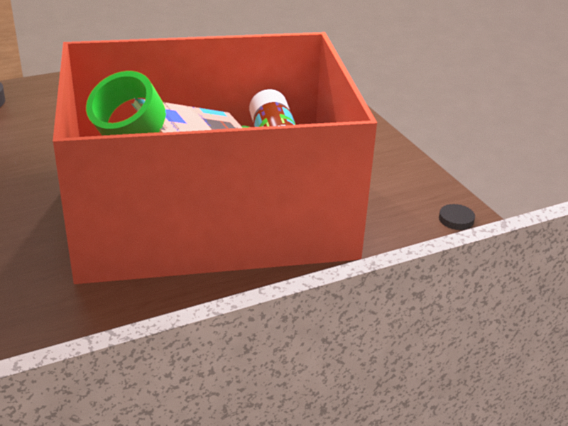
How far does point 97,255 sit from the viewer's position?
1060 millimetres

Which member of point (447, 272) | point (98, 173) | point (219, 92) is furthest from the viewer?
point (219, 92)

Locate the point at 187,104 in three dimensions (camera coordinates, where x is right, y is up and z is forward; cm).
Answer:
(-15.5, 17.3, 128.4)

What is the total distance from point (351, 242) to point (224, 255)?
0.584ft

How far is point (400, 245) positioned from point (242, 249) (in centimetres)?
24.2

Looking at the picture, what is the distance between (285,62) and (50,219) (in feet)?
1.429

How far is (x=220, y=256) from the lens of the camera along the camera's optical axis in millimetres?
1098

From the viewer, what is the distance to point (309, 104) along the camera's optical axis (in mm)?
1323

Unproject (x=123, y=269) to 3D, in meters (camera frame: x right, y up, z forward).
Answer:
(-0.216, -0.076, 1.081)

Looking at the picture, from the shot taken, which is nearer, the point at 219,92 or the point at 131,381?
the point at 131,381

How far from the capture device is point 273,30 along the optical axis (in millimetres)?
4256

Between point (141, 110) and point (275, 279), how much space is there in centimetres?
29.0

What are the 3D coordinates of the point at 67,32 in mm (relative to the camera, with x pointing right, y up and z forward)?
(-1118, 932, 4141)

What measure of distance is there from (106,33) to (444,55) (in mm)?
1735

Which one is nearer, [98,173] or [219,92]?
[98,173]

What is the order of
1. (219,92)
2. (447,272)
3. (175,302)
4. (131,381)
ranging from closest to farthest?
(131,381) → (447,272) → (175,302) → (219,92)

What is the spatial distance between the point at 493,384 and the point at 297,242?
0.317m

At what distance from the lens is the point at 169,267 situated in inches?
43.02

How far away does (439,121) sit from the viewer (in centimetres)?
348.3

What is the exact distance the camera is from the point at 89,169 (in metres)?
0.985

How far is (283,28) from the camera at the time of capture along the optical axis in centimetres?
429.4

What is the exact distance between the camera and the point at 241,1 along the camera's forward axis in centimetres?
460.6

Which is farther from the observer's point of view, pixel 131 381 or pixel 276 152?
pixel 276 152
